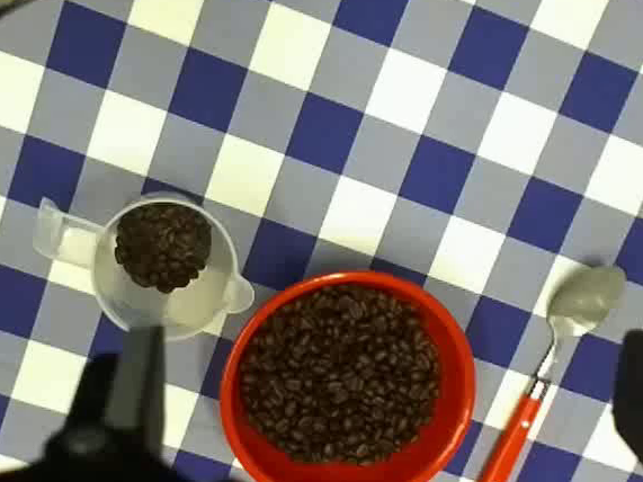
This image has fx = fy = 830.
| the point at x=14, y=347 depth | 0.541 metres |
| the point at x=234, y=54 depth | 0.531 metres |
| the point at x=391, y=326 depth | 0.558 metres |
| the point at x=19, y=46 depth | 0.508 metres |
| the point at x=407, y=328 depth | 0.559 metres |
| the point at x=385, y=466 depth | 0.571 metres |
